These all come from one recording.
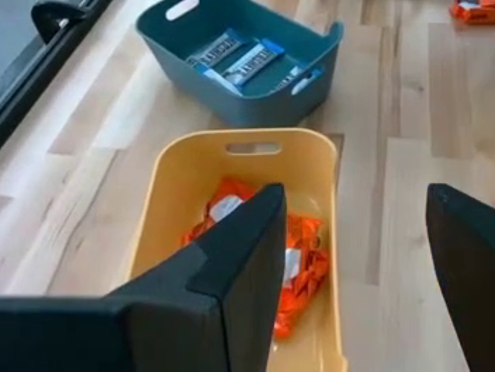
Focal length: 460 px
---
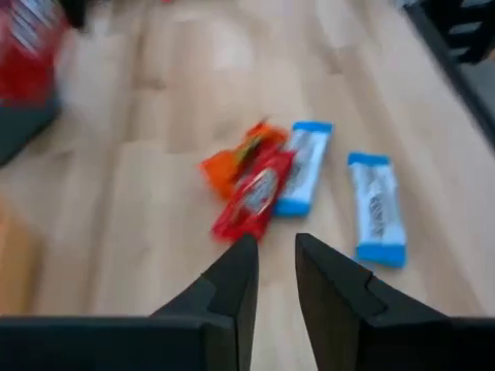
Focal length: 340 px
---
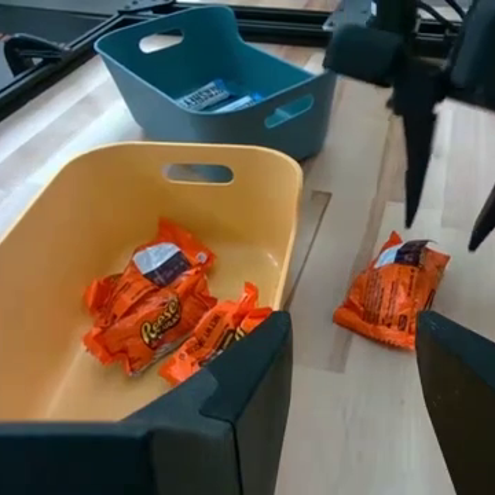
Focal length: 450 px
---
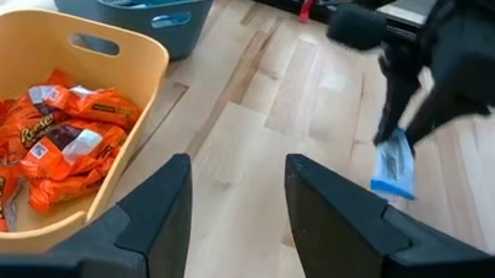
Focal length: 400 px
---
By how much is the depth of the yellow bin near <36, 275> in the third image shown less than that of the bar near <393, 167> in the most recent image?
79 mm
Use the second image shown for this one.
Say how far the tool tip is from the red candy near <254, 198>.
136 mm
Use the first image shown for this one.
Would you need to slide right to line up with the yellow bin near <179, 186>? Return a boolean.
false
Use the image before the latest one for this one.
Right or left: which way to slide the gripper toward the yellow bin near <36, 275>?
left
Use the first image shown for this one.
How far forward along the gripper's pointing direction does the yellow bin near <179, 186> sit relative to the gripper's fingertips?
241 mm
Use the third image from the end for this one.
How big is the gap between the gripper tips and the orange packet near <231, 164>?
156 mm
